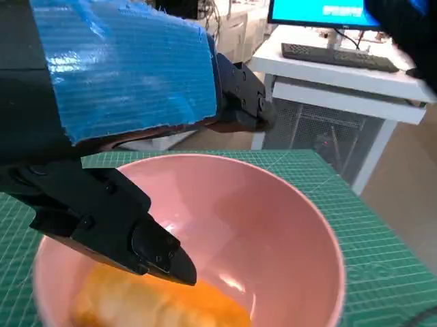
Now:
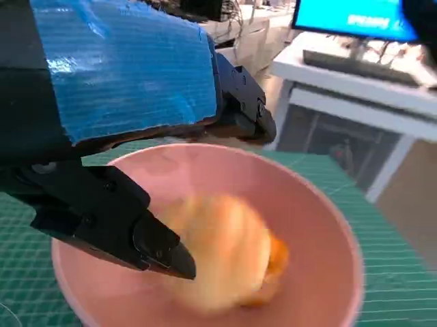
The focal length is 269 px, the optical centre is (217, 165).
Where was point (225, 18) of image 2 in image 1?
[202, 16]
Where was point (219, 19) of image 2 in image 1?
[196, 17]
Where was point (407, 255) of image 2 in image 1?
[393, 242]
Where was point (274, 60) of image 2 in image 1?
[254, 55]
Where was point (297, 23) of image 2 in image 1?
[273, 17]
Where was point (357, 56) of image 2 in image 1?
[335, 45]
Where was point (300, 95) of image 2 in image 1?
[282, 89]
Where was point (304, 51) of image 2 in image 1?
[282, 44]
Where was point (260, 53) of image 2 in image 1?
[241, 47]
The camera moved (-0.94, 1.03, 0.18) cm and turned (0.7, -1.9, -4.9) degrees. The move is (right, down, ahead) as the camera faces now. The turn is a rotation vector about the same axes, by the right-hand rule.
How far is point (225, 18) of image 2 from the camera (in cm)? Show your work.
Match in image 1: (202, 16)
Lens distortion: small
With the camera's turn undone = (202, 16) rotated by (-0.7, 1.9, 4.9) degrees = (224, 20)
Parallax in y = 20 - 18 = 2 px, too small to triangulate
Depth by eye: about 178.9 cm
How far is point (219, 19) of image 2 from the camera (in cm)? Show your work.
Match in image 1: (196, 17)
Lens distortion: small
With the camera's turn undone = (196, 17) rotated by (-0.7, 1.9, 4.9) degrees = (218, 21)
Parallax in y = 21 - 19 = 2 px, too small to triangulate
Depth by eye: about 168.7 cm
